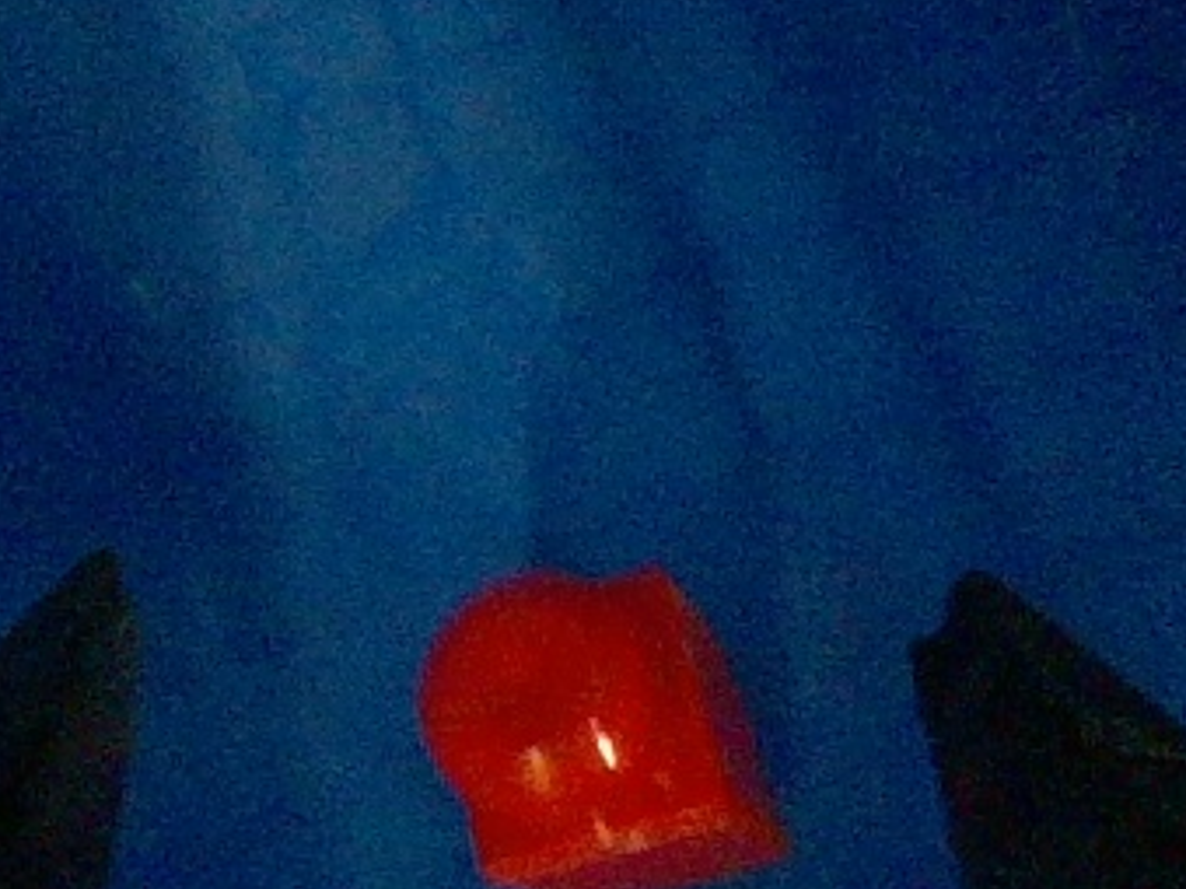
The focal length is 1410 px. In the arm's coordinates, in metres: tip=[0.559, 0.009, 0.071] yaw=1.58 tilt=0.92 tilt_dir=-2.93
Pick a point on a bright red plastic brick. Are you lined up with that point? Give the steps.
Bright red plastic brick: at (593, 733)
Going straight down, the gripper lands at: (625, 686)
Offset right in the picture ≈ -0.004 m
Offset up in the picture ≈ -0.005 m
Picture right, in the arm's axes = (cos(yaw), sin(yaw)) = (cos(1.58), sin(1.58)) = (-0.009, 1.000)
Picture up, in the arm's axes = (-sin(yaw), cos(yaw)) = (-1.000, -0.009)
Move = offset right × picture right + offset up × picture up = -0.004 × (-0.009, 1.000) + (-0.005) × (-1.000, -0.009) = (0.005, -0.004) m
Target = tip + move = (0.559, 0.009) + (0.005, -0.004) = (0.564, 0.005) m
Length of the move = √(0.005² + (-0.004)²) = 0.006 m
Lined up (within 0.02 m)? 0.006 < 0.02, so yes
